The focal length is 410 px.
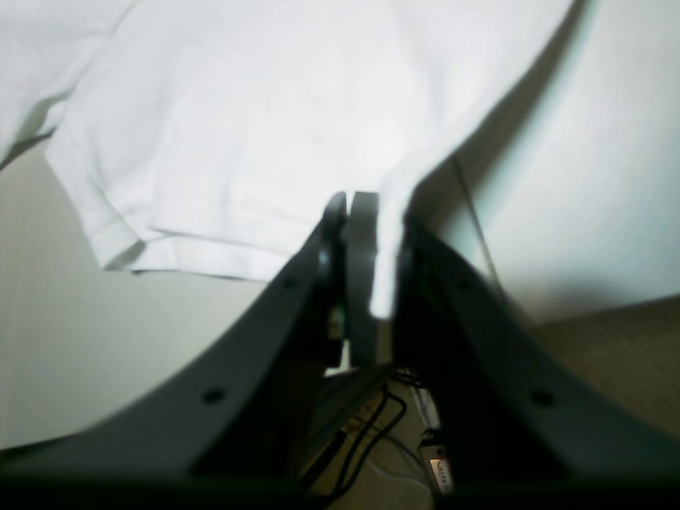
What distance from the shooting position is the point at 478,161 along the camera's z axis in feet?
0.36

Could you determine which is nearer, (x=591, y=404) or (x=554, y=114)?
(x=591, y=404)

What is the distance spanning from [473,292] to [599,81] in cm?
6.3

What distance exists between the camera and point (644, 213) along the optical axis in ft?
0.30

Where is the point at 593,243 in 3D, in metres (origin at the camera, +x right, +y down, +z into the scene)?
(0.064, -0.003, 0.097)

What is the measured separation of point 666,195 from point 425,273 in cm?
6.1

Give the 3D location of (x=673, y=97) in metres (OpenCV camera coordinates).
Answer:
(0.077, -0.036, 0.086)

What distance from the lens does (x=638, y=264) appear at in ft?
0.30

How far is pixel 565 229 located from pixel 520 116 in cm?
3.2

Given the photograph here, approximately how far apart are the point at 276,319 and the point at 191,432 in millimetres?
26

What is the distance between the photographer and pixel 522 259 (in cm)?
10.5

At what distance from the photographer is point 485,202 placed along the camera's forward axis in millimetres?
109

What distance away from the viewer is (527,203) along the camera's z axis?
0.10 meters

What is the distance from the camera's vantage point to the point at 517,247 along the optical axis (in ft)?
0.35

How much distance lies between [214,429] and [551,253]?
0.292 feet

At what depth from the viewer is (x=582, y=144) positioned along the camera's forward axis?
0.315ft

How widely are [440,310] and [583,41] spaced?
77mm

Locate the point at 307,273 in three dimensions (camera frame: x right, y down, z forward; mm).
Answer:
(-7, 4, 88)

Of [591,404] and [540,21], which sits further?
[540,21]

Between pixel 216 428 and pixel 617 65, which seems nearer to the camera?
pixel 216 428

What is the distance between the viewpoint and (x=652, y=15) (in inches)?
3.40
